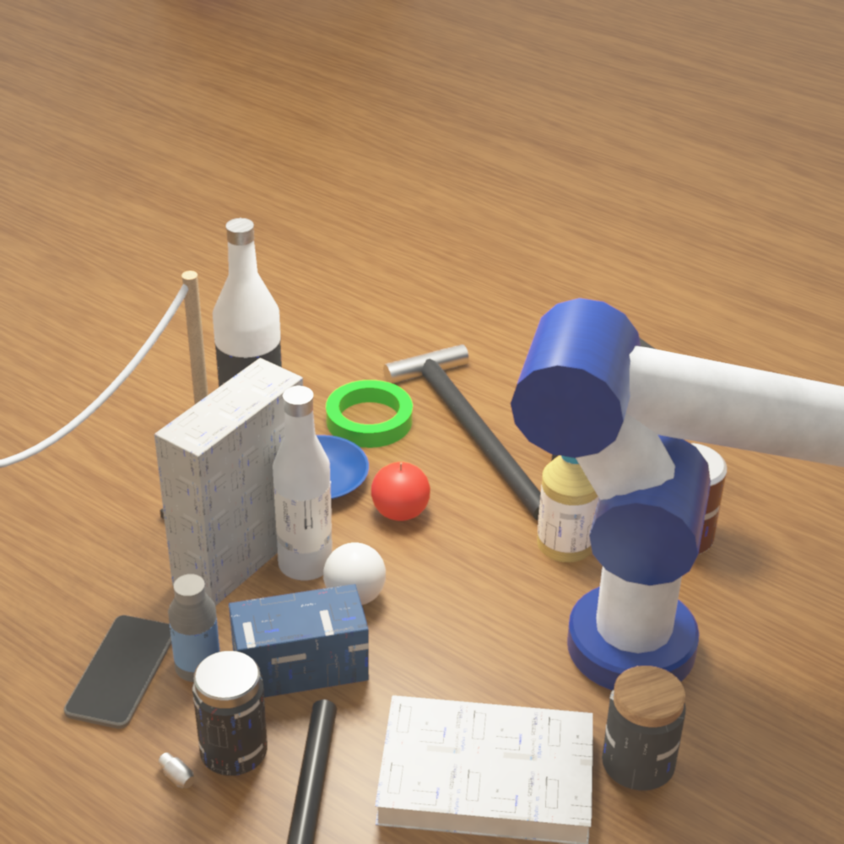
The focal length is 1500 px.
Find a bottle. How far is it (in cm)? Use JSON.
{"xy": [192, 625], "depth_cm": 147.0}
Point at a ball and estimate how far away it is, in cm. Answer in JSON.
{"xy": [356, 570], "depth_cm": 156.6}
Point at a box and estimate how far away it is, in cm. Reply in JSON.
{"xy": [224, 478], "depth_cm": 152.6}
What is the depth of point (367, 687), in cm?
151.7
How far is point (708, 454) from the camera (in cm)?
164.7
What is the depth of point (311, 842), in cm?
134.5
